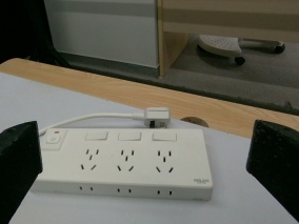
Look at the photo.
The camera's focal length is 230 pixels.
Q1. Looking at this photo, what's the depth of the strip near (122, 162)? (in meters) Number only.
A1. 0.262

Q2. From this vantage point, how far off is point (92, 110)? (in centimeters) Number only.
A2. 38.4

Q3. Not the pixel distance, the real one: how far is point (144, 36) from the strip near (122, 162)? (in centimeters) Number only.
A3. 135.1

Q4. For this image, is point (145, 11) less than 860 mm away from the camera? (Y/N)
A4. N.

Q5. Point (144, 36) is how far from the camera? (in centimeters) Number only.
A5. 149.6

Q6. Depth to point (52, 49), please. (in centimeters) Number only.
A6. 147.8

